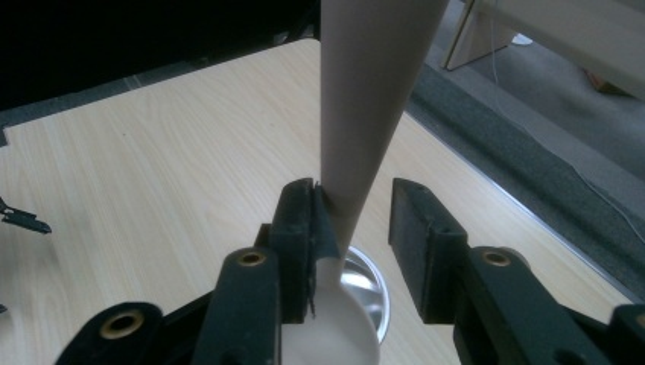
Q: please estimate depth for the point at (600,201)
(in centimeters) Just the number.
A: 134.0
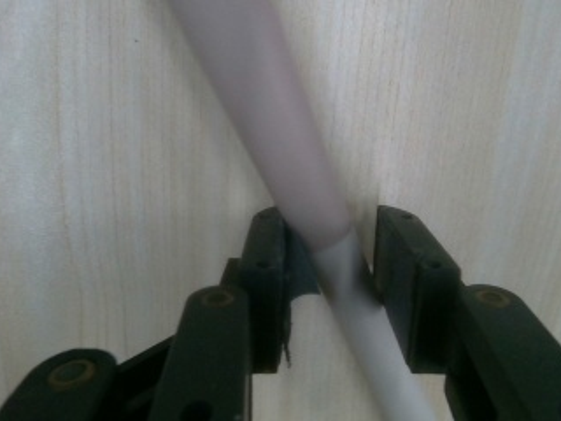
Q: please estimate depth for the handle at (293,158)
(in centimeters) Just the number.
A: 8.4
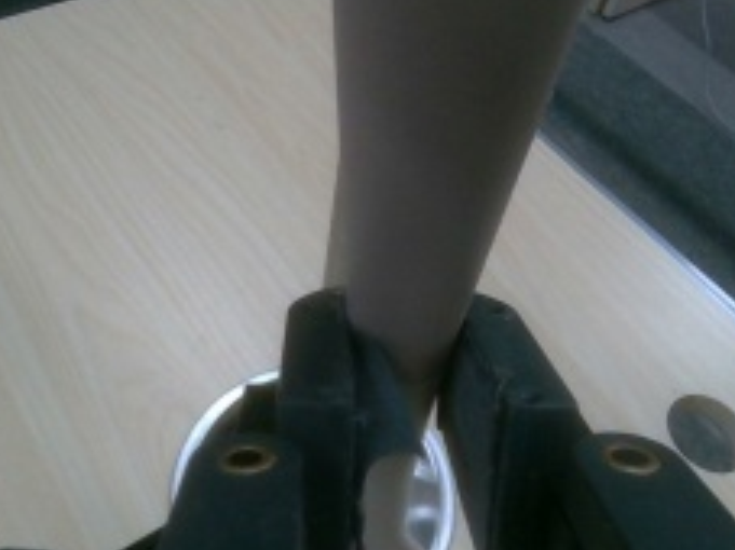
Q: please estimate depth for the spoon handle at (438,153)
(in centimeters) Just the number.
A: 6.7
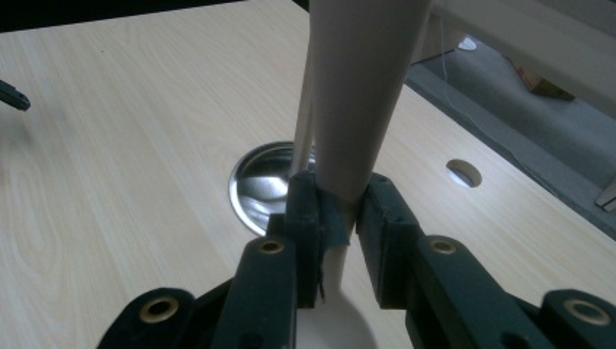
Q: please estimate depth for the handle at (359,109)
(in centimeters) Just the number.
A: 6.6
